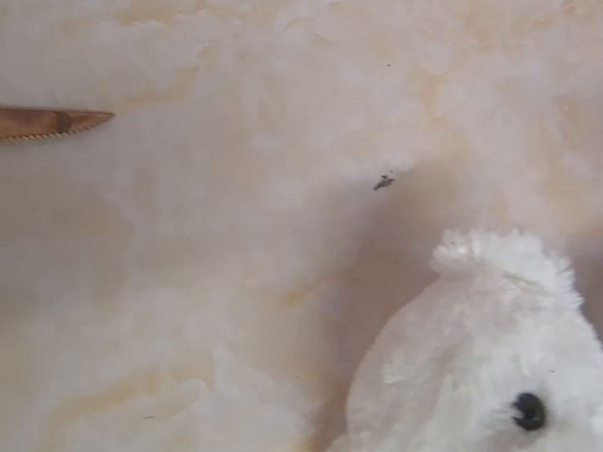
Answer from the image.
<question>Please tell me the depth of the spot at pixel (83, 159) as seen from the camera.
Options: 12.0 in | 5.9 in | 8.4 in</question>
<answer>12.0 in</answer>
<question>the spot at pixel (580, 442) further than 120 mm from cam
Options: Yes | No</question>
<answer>Yes</answer>
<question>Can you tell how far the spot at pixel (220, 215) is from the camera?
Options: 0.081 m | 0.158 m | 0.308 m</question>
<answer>0.308 m</answer>
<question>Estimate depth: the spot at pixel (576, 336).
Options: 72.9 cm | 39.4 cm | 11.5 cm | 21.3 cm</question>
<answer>21.3 cm</answer>
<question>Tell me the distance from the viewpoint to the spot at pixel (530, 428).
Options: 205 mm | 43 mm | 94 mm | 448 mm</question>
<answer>205 mm</answer>
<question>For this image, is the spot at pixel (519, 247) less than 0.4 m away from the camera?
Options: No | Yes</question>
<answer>Yes</answer>
